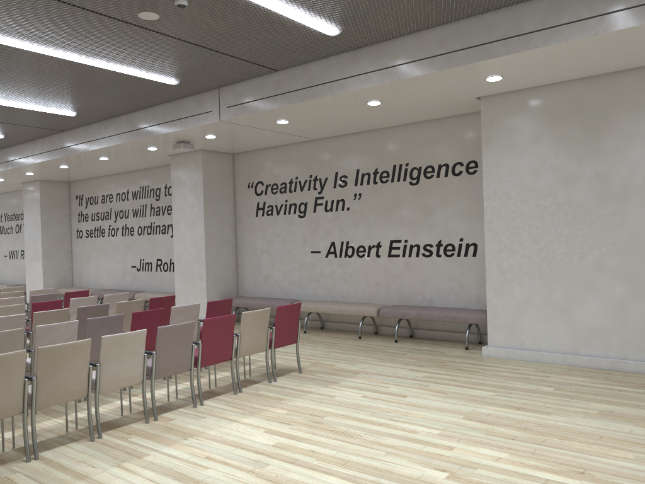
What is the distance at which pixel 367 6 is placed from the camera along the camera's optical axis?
18.6 feet

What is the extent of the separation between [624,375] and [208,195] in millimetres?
7875

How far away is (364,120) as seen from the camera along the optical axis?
8.79m

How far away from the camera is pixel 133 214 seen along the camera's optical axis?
45.9ft

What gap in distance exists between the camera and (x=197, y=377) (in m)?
5.74

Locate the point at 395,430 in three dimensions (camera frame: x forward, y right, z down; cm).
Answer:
(480, 63, 162)

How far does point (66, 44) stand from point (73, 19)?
2.67 ft

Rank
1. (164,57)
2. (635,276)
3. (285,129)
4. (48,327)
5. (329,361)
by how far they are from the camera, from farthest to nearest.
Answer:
(285,129) > (329,361) > (164,57) > (635,276) > (48,327)

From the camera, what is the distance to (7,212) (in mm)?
18350

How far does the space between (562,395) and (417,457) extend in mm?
2250

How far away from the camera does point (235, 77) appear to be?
314 inches

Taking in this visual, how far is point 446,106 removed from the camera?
8.02 meters

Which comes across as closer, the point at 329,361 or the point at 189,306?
the point at 189,306

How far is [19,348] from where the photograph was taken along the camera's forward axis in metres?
5.48

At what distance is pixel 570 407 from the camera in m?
5.28

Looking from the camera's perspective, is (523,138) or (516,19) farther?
(523,138)

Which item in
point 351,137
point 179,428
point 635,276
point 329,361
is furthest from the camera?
point 351,137

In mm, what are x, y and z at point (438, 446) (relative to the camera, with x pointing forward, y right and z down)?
(4409, 912, 1609)

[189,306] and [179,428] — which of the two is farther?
[189,306]

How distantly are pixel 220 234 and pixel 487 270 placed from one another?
19.1 ft

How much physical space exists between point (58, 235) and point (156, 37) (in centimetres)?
1097

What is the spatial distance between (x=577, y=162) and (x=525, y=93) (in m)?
1.13

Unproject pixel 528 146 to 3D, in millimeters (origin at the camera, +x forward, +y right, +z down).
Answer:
(7184, 2645, -1234)
